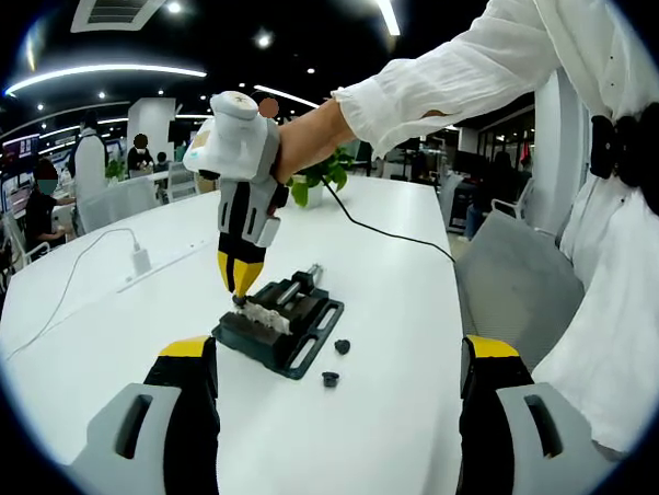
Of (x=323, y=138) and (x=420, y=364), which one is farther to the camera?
(x=420, y=364)

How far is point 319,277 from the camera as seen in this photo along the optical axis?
0.426 metres

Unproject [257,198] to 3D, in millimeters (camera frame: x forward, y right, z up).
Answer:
(209, -68, 46)

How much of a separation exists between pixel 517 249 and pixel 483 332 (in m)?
0.158

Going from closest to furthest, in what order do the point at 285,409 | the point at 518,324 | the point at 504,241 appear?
1. the point at 285,409
2. the point at 518,324
3. the point at 504,241

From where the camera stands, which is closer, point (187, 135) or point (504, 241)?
point (504, 241)

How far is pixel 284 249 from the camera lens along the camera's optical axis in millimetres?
531

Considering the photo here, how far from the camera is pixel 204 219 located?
0.722 m

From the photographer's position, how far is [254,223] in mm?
214

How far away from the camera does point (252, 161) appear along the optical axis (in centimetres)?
17.8

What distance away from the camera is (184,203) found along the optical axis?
94.6 centimetres

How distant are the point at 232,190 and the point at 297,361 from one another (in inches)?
8.07

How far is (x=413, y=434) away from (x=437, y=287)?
0.967 ft

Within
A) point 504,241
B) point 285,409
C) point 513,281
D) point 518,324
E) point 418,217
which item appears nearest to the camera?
point 285,409

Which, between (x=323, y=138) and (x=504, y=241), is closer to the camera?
(x=323, y=138)

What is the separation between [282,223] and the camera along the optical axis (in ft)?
2.279

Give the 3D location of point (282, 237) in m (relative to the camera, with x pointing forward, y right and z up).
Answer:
(0.602, -0.122, 0.027)

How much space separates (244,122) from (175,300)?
1.041ft

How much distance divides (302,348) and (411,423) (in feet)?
0.510

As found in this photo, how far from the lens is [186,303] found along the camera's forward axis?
320 millimetres

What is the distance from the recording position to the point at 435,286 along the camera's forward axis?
40.5cm

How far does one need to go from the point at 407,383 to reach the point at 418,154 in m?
4.979

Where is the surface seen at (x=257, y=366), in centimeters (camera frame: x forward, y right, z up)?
(23.5, -8.4, -13.8)
